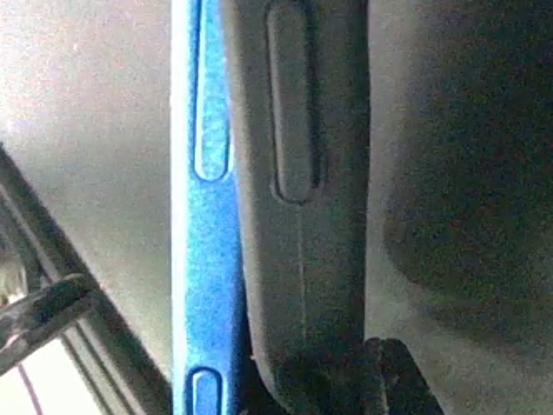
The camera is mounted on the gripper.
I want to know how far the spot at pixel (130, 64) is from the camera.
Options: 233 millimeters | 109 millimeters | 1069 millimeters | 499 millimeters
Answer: 233 millimeters
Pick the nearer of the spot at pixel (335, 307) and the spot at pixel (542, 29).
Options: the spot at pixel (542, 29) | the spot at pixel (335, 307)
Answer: the spot at pixel (335, 307)
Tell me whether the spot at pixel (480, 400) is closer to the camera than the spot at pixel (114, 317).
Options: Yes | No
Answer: Yes
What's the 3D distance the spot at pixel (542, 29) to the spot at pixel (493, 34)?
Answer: 9 millimeters.
